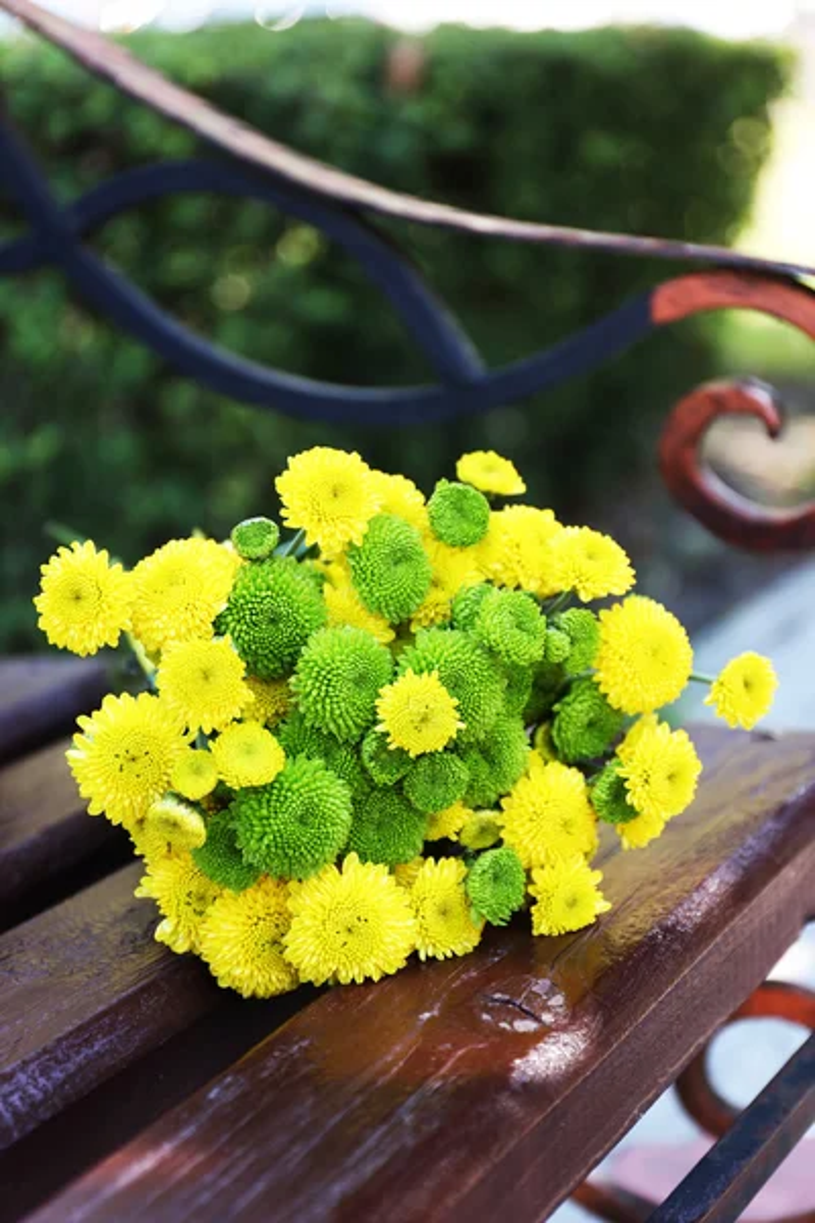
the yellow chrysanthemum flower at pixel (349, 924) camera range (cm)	79.3
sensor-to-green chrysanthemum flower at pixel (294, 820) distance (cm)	77.6
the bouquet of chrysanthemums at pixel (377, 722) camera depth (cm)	80.3
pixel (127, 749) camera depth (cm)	78.8
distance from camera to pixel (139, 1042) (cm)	80.3
